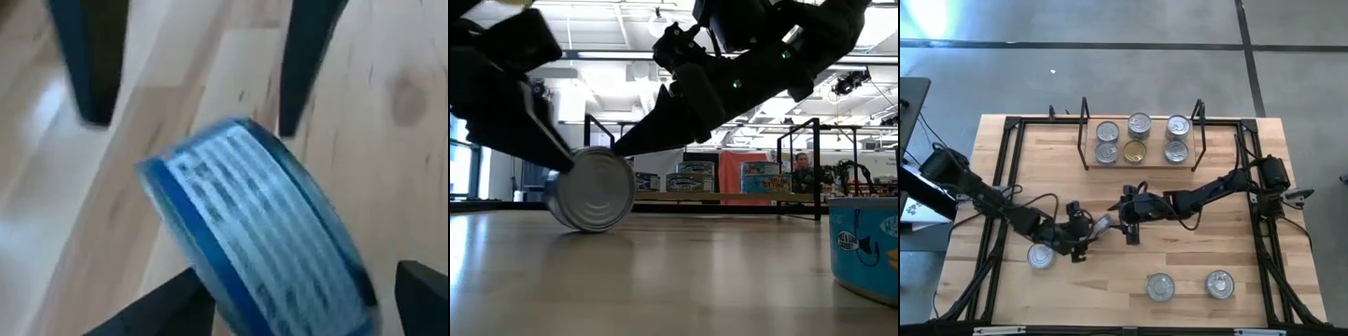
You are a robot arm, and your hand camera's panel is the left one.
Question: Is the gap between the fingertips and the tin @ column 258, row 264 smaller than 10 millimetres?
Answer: no

